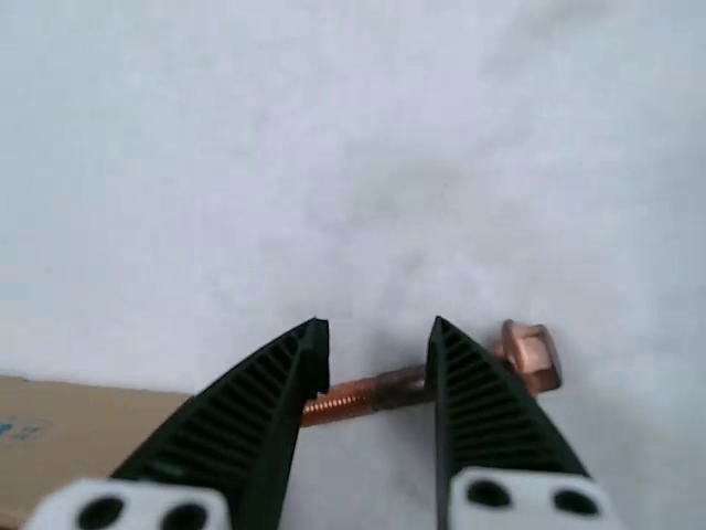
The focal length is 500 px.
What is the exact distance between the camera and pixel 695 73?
4.11 inches

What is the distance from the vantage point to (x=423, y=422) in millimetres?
145

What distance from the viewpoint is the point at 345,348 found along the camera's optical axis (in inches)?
5.67

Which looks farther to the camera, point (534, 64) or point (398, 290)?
point (398, 290)

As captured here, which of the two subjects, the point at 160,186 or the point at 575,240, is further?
the point at 160,186

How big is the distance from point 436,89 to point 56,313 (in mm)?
140

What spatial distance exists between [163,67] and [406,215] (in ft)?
0.247

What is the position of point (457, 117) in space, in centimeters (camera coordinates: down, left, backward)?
(-3.5, -2.5, -11.9)

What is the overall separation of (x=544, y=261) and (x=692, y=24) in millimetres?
58

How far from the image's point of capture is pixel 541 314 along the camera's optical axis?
5.02 inches

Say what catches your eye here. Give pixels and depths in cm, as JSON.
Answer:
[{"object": "hex-headed bolt", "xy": [371, 393], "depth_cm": 14.2}]

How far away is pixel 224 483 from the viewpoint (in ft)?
0.266

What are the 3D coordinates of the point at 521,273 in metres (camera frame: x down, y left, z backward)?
(0.002, -0.042, -0.126)

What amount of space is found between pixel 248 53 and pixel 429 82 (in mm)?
46

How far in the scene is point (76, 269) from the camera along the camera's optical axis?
0.521 ft

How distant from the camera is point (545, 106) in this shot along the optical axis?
0.372 feet

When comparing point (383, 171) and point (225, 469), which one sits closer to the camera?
point (225, 469)

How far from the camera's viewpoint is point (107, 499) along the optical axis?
2.88 inches
